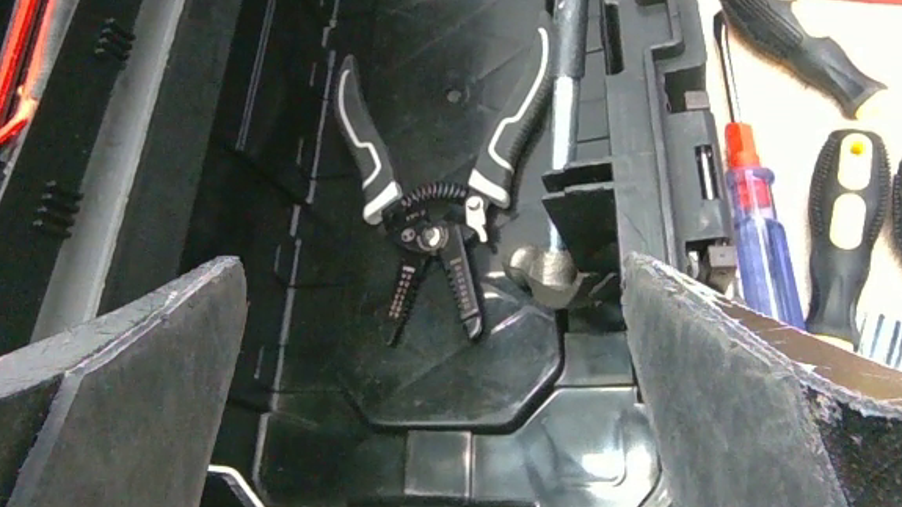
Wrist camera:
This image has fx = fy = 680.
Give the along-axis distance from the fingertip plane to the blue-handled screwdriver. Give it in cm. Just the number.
4.7
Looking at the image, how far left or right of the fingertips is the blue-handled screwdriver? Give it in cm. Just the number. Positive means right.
12.0
